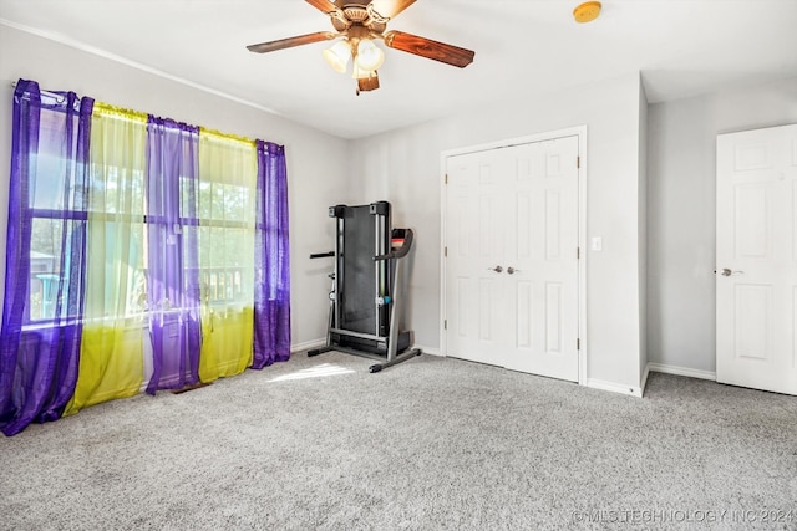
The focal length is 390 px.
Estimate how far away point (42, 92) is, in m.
2.563
